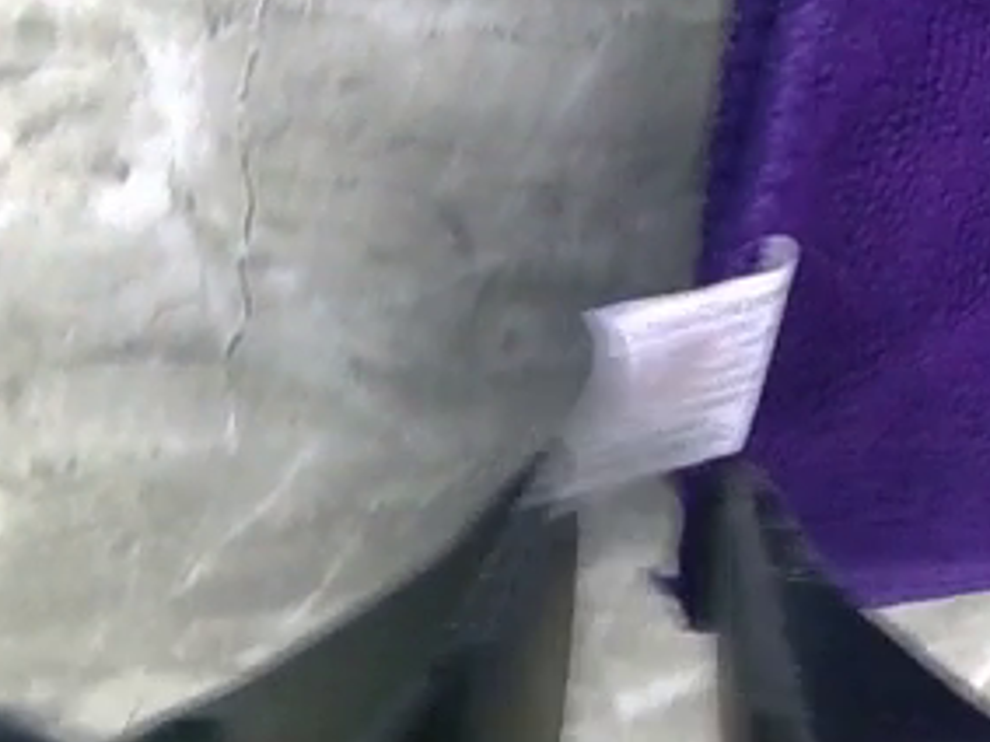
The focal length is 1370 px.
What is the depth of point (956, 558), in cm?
17.4
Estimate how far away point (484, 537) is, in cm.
11.5
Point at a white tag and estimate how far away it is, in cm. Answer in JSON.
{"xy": [687, 369], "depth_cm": 13.9}
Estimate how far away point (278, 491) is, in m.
0.152
